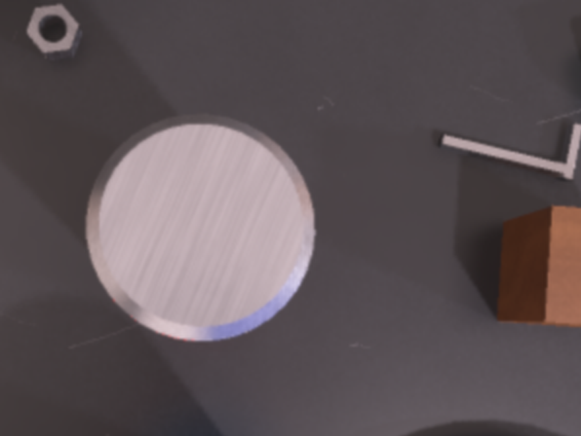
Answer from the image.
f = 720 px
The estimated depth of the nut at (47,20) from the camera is 32.8 centimetres.
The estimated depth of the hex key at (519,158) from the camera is 34.6 centimetres.
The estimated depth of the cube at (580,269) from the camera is 29.9 centimetres.
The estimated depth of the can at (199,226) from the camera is 20.7 centimetres.
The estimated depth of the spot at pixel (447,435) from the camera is 33.0 centimetres.
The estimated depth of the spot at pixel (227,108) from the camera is 33.8 centimetres.
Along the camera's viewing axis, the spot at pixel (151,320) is 20.3 centimetres out.
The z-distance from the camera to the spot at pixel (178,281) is 20.4 centimetres.
